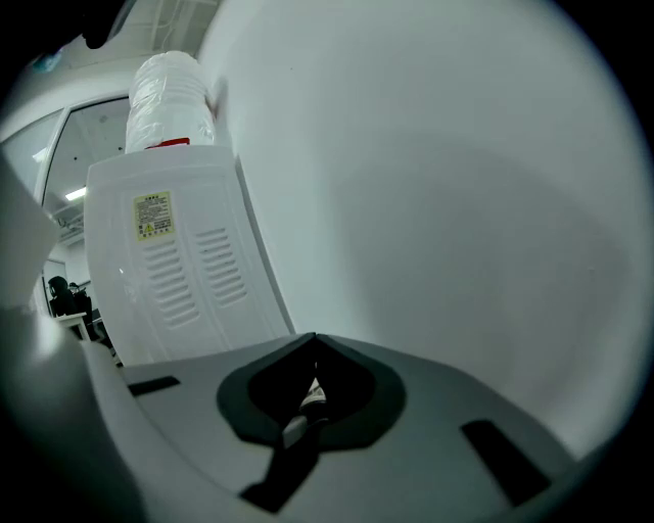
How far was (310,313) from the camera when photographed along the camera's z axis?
23.9 cm

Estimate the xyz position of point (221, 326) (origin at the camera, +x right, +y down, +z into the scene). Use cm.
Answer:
(-15.7, 10.1, 20.0)

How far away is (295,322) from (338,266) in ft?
0.526

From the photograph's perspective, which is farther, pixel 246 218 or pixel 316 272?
pixel 246 218

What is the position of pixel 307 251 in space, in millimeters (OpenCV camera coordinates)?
(-23, -11, 206)

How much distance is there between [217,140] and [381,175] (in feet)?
1.158

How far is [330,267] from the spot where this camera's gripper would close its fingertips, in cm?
9.4

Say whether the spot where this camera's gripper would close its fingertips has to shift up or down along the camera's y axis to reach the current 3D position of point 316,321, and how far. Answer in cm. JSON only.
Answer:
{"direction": "down", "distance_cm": 4.4}

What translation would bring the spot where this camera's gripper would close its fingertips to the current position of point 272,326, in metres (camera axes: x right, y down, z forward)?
(-0.084, 0.064, 0.146)

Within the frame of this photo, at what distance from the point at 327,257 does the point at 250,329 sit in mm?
175

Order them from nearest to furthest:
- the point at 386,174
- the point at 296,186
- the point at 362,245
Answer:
1. the point at 386,174
2. the point at 362,245
3. the point at 296,186

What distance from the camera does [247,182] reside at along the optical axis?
24.3 cm

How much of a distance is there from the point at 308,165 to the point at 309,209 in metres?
0.052

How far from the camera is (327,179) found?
0.154m

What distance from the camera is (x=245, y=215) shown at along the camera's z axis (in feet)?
0.803

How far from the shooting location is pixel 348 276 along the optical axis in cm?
17.5

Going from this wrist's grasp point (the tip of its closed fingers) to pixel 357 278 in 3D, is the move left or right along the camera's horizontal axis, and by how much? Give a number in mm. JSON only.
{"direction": "right", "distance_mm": 44}

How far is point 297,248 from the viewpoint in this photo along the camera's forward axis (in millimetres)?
215

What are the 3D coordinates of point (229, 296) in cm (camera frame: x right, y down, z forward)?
(-14.7, 5.7, 21.5)

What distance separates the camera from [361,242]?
0.505ft

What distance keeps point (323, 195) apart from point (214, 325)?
0.238m

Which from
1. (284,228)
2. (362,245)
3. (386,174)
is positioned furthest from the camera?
(284,228)

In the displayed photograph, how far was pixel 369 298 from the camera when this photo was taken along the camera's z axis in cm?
16.6

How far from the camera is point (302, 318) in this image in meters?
0.255

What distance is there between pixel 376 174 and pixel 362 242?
0.219 feet

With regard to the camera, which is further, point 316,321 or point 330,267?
point 316,321

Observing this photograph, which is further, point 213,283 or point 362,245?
point 213,283
